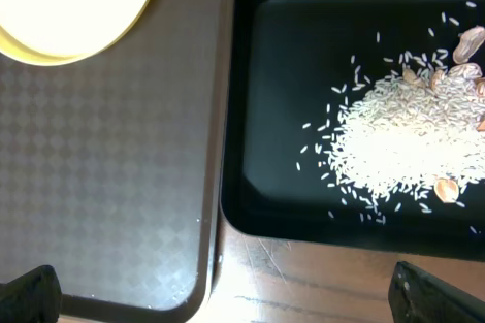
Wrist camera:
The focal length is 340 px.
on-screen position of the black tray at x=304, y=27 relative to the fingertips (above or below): above
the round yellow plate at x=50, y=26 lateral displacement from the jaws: left by 6 inches
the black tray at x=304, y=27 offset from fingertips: right by 3 inches / up by 3 inches / forward by 8 inches
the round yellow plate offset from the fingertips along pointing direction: 9 inches
